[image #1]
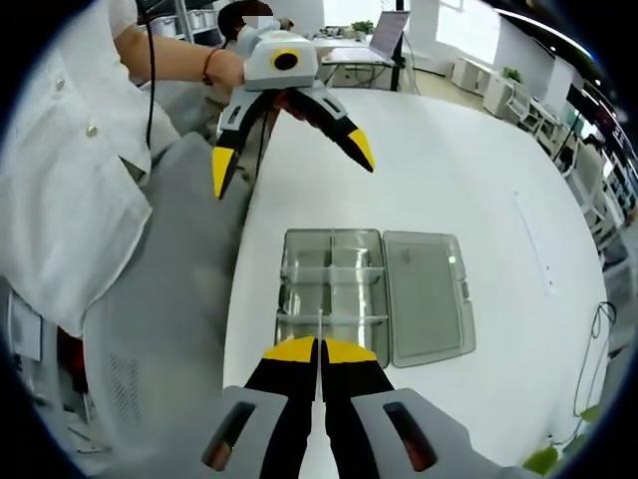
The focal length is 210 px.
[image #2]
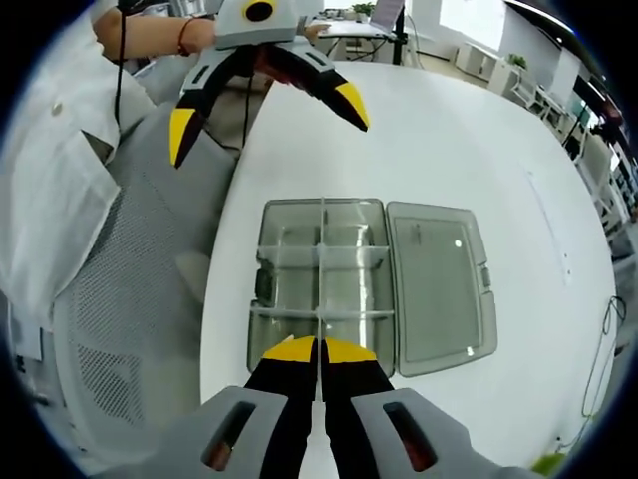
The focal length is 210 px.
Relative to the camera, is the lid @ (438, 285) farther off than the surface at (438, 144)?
No.
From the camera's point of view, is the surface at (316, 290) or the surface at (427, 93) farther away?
surface at (427, 93)
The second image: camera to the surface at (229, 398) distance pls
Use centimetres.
5.1
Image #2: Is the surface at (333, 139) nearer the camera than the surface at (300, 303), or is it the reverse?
surface at (300, 303)
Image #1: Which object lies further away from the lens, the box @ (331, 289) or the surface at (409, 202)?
surface at (409, 202)
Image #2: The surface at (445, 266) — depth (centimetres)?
18.3
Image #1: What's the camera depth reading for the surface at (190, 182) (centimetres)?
24.3
